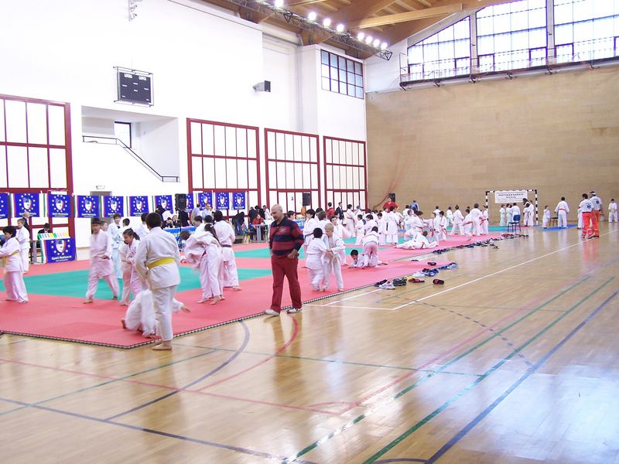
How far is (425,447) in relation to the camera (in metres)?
4.22

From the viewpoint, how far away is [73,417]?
520 centimetres

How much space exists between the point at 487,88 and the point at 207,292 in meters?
29.8

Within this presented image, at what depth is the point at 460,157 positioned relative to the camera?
37.0 metres

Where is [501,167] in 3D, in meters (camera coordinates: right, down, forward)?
(11.53, -3.88, 35.81)

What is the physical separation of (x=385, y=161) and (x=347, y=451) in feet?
120

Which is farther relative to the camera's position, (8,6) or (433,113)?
(433,113)

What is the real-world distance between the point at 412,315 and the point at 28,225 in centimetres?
1673

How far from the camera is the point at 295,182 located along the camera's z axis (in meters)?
34.4

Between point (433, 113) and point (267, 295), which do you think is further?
point (433, 113)

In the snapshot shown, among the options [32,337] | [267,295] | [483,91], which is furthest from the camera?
[483,91]

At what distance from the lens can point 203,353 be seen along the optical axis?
24.2 feet

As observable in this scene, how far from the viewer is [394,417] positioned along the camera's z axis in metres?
4.86

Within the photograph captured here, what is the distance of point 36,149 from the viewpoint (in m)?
22.0

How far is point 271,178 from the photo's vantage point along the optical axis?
3259cm

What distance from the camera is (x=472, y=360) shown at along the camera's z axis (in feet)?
21.4

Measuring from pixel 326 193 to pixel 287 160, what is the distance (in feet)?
14.1

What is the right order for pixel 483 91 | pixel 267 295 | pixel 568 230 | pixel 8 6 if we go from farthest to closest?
pixel 483 91, pixel 568 230, pixel 8 6, pixel 267 295

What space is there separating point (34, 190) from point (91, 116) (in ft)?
16.9

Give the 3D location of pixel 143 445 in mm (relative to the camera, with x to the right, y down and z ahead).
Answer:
(-1247, 1607, 4484)

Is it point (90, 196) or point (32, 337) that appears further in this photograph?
point (90, 196)

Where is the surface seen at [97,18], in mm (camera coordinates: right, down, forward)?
(-8368, -8429, 23609)

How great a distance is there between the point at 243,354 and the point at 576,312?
5120mm
